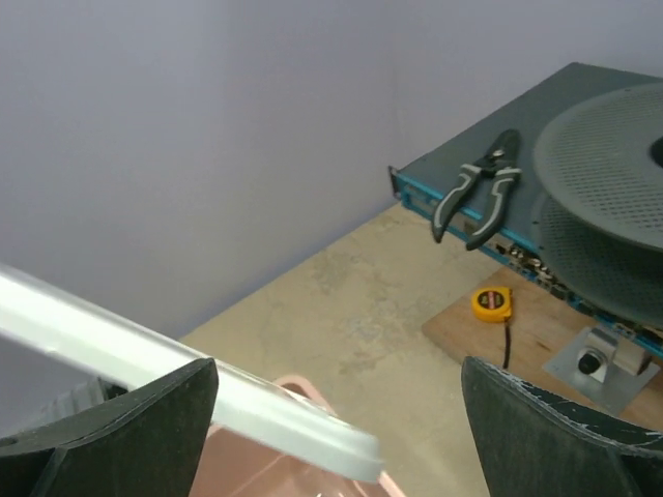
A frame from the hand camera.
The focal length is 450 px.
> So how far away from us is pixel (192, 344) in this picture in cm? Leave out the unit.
81.0
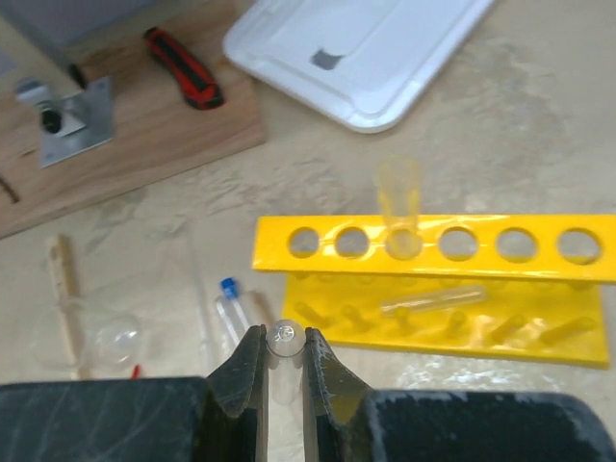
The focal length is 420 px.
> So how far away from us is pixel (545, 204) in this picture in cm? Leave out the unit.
33.6
